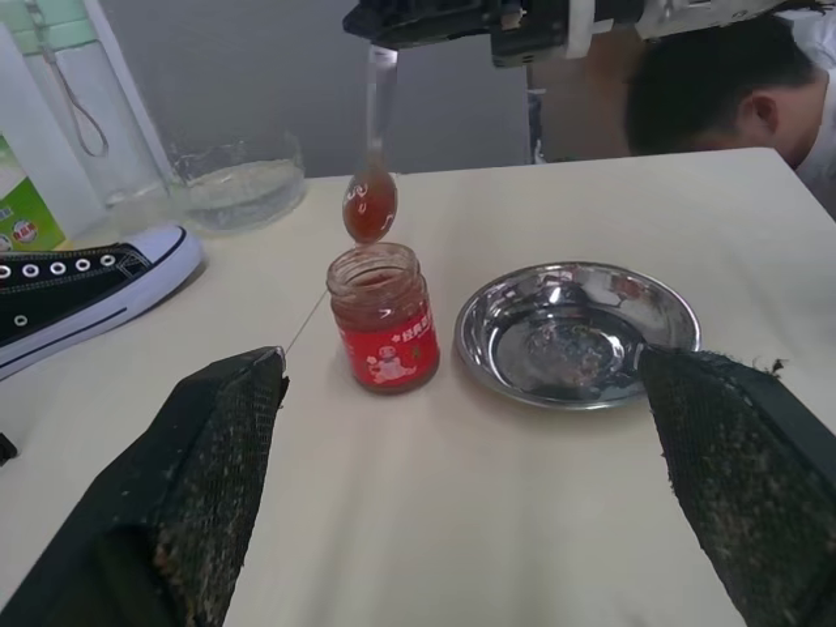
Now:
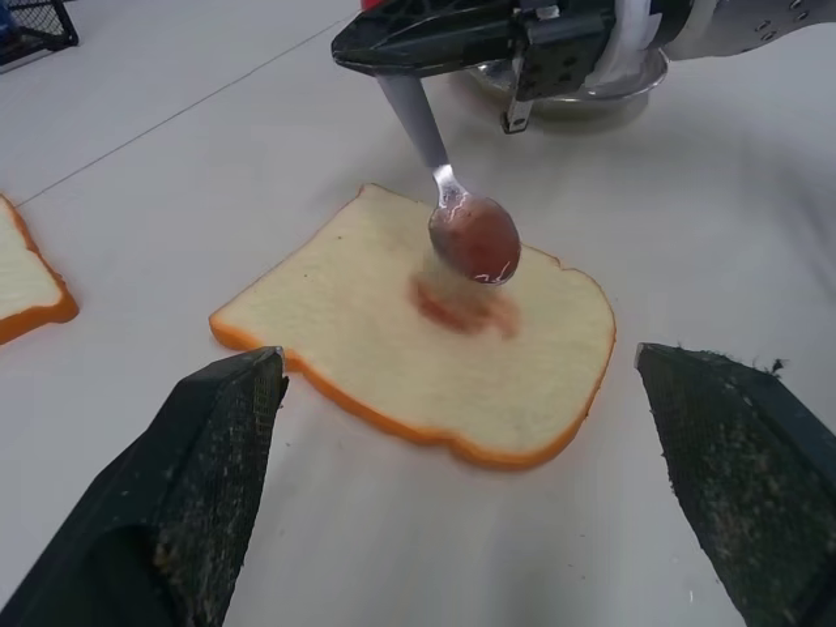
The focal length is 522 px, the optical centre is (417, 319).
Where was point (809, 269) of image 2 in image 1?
out of view
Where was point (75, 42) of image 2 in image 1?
[11, 452]
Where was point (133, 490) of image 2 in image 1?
on the gripper
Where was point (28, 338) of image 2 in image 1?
out of view
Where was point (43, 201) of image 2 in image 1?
out of view
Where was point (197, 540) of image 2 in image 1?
on the gripper
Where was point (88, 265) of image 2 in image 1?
out of view
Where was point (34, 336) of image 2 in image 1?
out of view
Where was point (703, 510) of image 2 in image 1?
on the gripper
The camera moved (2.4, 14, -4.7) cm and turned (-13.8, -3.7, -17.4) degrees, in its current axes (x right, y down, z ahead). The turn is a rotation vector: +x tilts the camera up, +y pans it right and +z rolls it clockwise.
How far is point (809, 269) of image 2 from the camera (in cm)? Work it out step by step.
Same point in image 1: out of view, so can't triangulate
Estimated depth ~ 24.2 cm
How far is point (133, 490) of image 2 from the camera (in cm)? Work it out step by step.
Same point in image 1: it moves with the camera, so can't triangulate
Estimated depth ~ 5.9 cm
